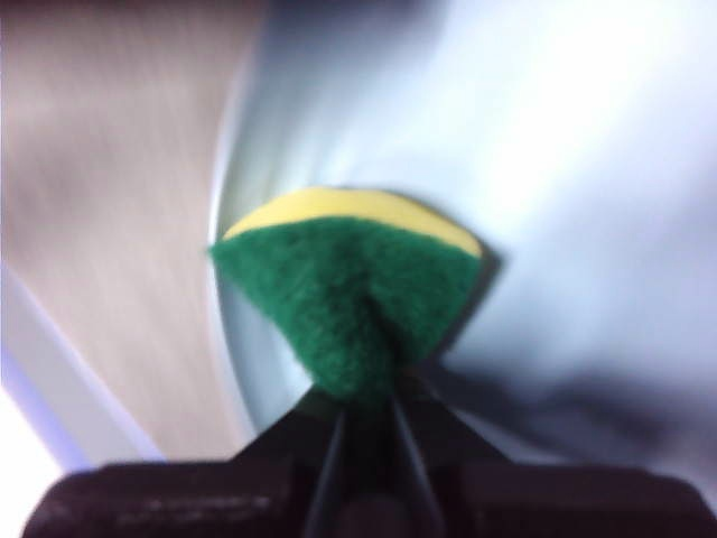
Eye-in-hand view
**Question:** How wide should I open the fingers to get around the sponge @ 364,277 (metres)? Just the number.
**Answer:** 0.054

